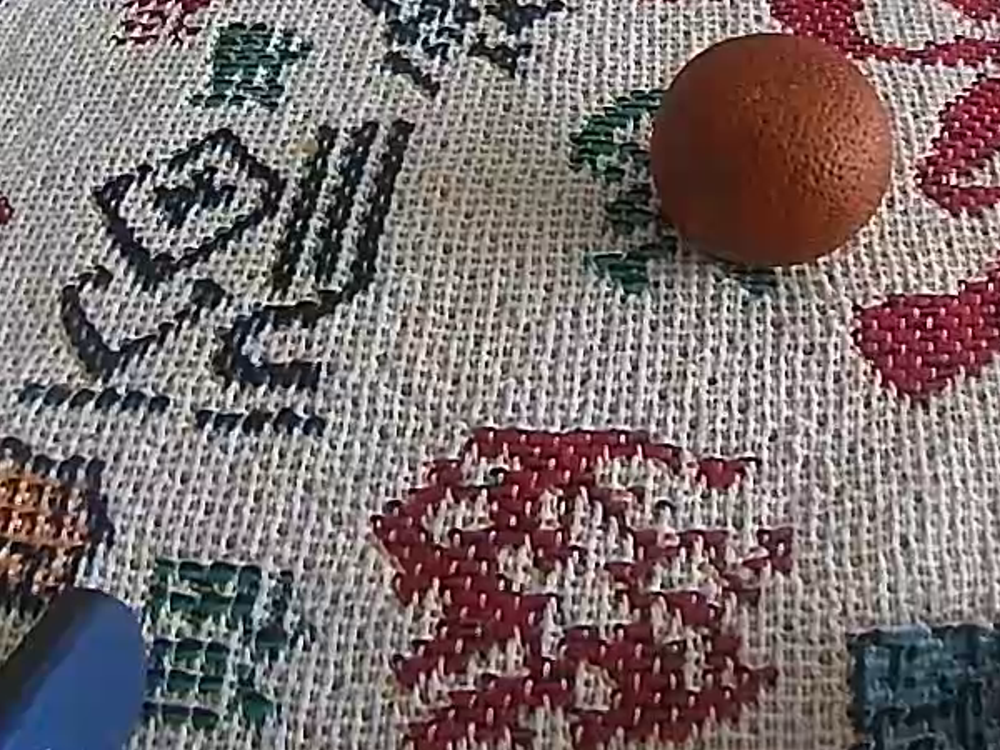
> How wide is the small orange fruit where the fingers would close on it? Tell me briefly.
3.2 centimetres, roughly.
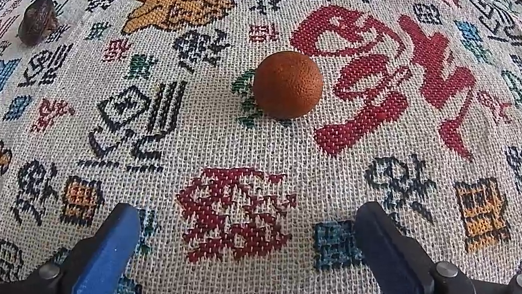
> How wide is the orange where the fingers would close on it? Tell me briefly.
3.2 centimetres, roughly.
